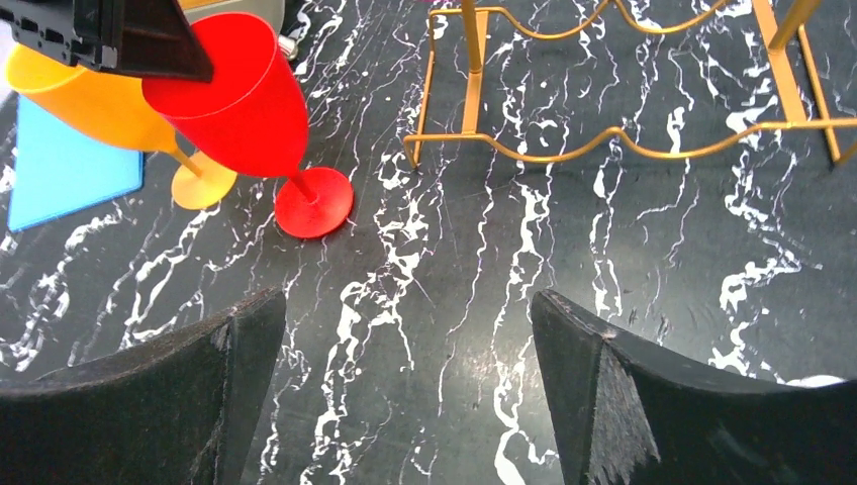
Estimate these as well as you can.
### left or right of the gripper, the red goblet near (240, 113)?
left

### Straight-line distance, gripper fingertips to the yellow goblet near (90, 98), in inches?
12.0

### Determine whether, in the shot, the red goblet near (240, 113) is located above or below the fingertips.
Above

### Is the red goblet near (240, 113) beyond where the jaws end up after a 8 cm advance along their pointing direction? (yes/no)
Yes

